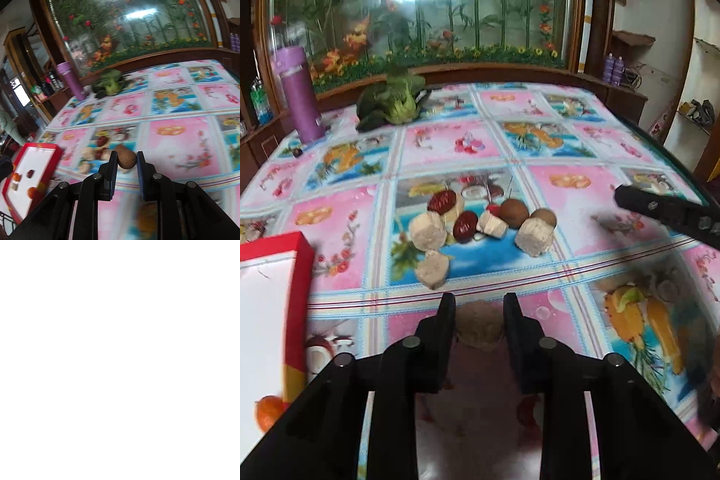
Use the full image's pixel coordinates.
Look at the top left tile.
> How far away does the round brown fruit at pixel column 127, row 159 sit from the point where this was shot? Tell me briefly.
Around 10.8 cm.
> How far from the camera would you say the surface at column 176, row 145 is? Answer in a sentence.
The depth is 17.3 cm.
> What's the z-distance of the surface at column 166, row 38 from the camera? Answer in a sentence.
The depth is 93.3 cm.
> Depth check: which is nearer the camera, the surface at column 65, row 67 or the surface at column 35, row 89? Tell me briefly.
the surface at column 65, row 67
